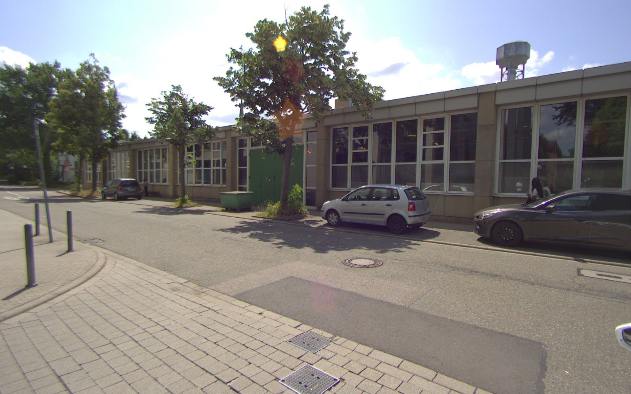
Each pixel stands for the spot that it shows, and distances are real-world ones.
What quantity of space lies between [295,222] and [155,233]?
15.6 feet

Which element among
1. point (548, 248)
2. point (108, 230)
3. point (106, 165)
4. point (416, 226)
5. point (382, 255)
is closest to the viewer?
point (382, 255)

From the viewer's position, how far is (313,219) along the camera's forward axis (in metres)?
12.6

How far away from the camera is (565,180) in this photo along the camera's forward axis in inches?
423

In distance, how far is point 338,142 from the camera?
3800cm

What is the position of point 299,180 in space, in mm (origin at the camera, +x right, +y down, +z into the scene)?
(-1048, -1027, 18040)

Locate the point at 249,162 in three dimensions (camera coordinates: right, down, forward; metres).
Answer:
(-4.34, -2.24, 20.53)

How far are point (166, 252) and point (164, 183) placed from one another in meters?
22.8

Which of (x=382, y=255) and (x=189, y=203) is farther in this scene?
(x=189, y=203)

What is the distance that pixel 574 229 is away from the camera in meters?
7.38

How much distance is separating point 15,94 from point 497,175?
5914 cm

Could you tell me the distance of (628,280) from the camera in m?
5.28

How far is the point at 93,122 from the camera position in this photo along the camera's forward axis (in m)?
26.9

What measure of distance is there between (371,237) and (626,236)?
554cm

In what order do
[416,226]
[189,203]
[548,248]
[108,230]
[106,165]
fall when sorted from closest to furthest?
[548,248], [108,230], [416,226], [189,203], [106,165]

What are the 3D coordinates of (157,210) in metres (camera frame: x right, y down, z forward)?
(-7.52, 0.49, 15.20)

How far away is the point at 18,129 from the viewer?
156 feet

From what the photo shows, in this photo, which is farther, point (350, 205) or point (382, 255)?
point (350, 205)

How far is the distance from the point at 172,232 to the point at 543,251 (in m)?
9.64

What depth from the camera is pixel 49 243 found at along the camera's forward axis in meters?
7.24

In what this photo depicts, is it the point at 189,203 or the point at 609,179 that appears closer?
the point at 609,179

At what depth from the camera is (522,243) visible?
27.5ft

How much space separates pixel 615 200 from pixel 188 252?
9.30 m
